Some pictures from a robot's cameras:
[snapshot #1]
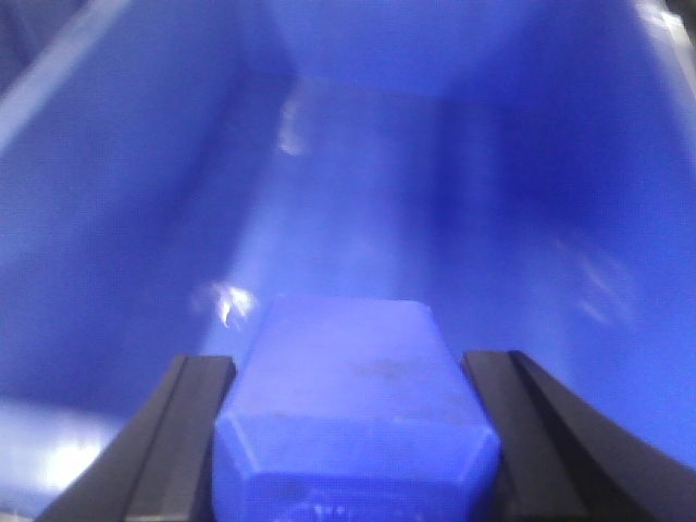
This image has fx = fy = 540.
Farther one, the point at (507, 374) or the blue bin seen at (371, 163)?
the blue bin seen at (371, 163)

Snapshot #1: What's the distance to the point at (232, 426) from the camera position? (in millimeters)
73 millimetres

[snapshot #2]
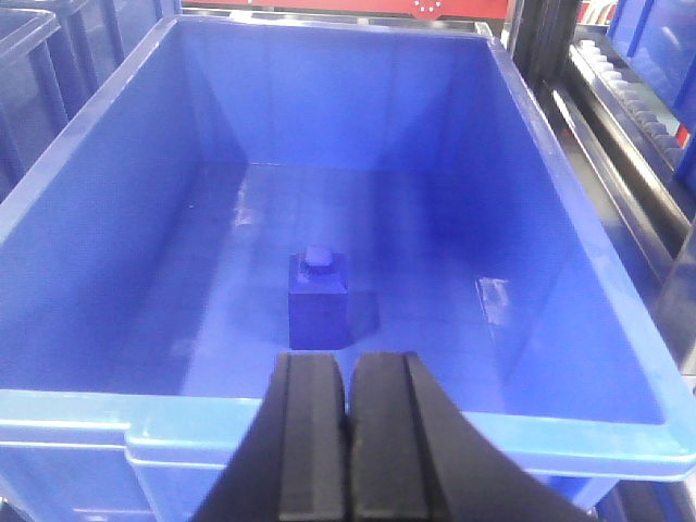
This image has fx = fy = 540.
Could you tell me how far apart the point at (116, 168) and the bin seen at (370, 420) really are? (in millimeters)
395 millimetres

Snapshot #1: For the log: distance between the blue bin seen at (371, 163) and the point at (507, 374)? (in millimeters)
408 millimetres

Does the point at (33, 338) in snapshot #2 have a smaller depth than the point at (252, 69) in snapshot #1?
yep

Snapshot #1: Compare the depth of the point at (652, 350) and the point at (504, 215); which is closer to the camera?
the point at (652, 350)

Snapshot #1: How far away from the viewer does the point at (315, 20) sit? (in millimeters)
531 millimetres

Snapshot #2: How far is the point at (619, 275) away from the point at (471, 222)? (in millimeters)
267 millimetres

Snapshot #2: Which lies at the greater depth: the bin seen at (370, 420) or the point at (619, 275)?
the point at (619, 275)

